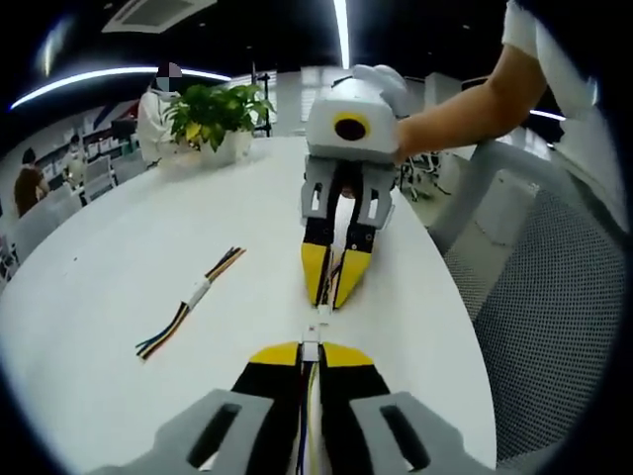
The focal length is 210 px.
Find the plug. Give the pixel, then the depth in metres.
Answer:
(311, 348), 0.117 metres

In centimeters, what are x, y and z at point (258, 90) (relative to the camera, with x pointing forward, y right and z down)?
(54.4, -19.0, -51.8)

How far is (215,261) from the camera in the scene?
0.710 ft

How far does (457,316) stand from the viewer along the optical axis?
0.152m

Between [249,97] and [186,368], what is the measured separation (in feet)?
2.384

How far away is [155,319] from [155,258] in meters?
0.108

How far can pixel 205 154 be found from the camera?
568 millimetres

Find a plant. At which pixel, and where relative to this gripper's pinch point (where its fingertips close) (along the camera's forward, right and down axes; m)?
(214, 119), offset (0.382, -0.309, -0.438)

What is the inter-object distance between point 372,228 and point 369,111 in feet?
0.297

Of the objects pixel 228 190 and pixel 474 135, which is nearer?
pixel 474 135

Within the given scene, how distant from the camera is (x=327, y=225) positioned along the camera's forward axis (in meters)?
0.168

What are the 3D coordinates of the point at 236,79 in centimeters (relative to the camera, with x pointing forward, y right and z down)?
(383.9, -201.0, -424.2)

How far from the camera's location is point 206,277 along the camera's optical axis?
7.33 inches

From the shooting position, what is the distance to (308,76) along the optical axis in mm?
3845

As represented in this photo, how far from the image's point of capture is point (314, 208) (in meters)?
0.175

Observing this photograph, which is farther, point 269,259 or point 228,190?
point 228,190

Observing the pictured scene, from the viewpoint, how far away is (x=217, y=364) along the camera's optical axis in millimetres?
119

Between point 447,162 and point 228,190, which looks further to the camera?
point 447,162

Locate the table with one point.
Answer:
(119, 297)

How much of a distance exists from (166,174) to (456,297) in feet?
3.065
